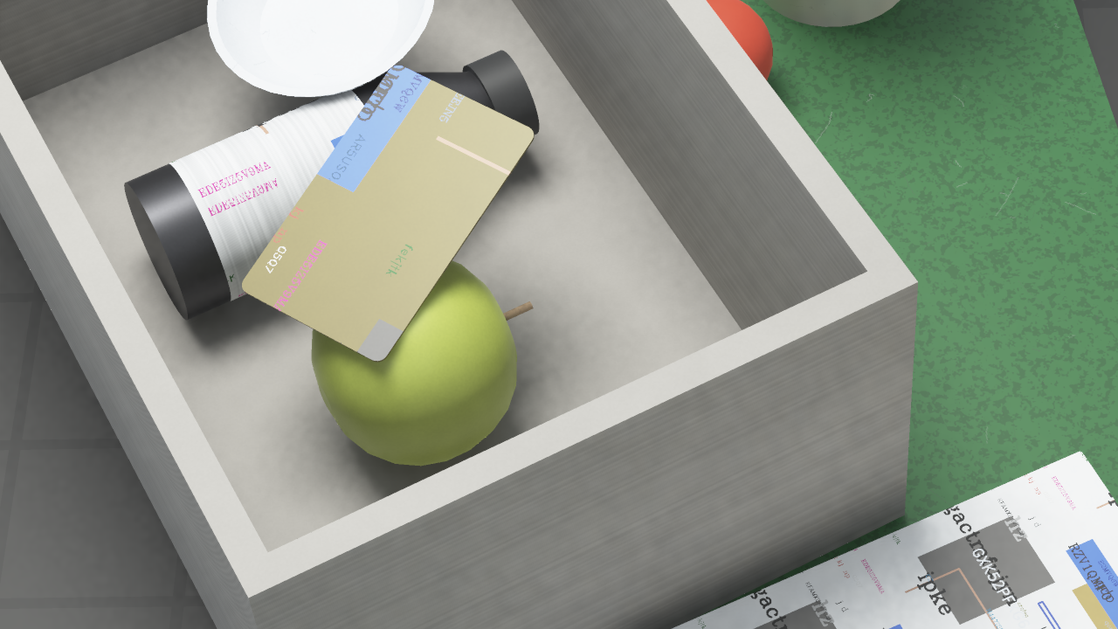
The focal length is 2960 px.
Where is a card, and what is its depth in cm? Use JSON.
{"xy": [388, 212], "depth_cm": 88.8}
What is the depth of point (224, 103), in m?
1.011
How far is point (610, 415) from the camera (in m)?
0.785
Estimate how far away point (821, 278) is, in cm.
84.7
